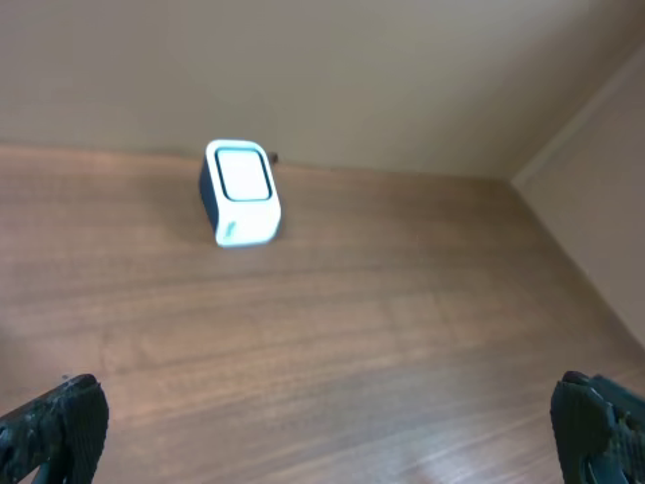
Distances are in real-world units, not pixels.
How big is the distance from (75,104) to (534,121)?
0.844 m

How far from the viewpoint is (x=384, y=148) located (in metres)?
0.818

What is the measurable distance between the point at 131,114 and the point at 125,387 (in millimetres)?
355

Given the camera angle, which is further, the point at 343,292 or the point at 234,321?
the point at 343,292

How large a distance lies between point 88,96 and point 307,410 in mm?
463

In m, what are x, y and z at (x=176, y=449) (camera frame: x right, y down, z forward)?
(-0.137, 0.196, 0.411)

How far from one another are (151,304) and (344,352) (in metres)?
0.240

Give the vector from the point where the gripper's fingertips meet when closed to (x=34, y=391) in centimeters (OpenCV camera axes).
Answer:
(-26.2, 10.2, 30.1)

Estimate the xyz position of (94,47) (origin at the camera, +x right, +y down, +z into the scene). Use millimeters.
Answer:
(-260, -221, 500)

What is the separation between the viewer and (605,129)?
0.882 meters

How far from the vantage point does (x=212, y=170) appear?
561 mm

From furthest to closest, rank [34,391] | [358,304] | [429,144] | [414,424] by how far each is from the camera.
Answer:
[429,144], [358,304], [414,424], [34,391]

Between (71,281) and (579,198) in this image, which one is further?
(579,198)

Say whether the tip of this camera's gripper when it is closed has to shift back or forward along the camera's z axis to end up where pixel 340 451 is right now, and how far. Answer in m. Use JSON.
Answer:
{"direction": "forward", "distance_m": 0.375}

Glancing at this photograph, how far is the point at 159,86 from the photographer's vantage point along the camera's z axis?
56.7 centimetres

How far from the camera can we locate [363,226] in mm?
732

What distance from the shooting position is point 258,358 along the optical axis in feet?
1.650

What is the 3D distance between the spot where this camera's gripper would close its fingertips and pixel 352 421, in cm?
43.9

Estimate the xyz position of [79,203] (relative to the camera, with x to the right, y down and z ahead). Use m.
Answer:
(-0.299, -0.047, 0.543)

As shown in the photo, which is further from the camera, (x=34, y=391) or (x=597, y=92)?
(x=597, y=92)

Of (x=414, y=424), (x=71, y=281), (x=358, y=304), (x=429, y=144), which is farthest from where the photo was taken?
(x=429, y=144)

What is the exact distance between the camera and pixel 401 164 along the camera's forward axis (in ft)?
2.882

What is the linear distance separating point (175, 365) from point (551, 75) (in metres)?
0.814

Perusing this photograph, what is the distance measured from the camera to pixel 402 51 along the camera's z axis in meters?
0.653

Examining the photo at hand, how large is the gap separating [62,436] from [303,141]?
68.5 centimetres

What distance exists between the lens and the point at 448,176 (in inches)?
37.89

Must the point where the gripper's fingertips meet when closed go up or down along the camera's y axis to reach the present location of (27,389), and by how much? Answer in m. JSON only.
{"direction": "down", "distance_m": 0.099}
